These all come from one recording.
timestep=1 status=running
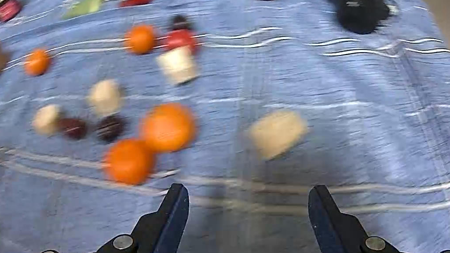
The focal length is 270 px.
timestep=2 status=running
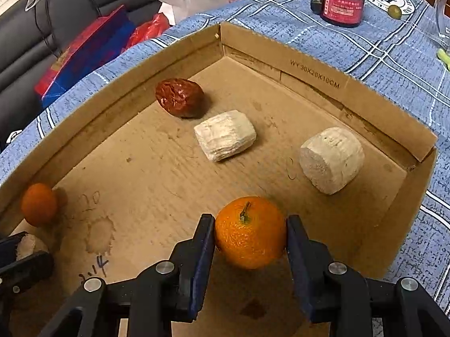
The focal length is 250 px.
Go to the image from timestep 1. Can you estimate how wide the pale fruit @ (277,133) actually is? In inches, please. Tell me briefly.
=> Around 1.5 inches, I'd say.
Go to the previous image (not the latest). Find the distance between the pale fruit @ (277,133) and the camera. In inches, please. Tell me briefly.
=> Its depth is about 6.7 inches.
